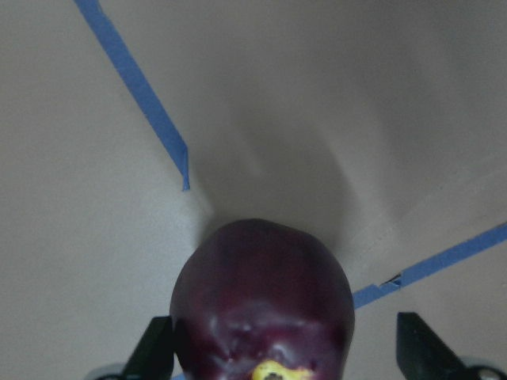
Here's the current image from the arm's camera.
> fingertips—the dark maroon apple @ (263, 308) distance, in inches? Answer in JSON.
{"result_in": 1.3}
